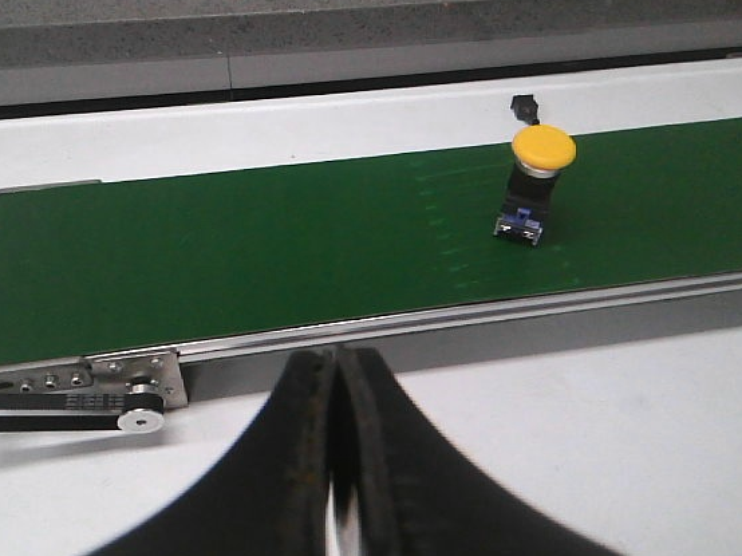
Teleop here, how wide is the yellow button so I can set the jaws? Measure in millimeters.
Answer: 37
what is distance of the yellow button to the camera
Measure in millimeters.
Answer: 398
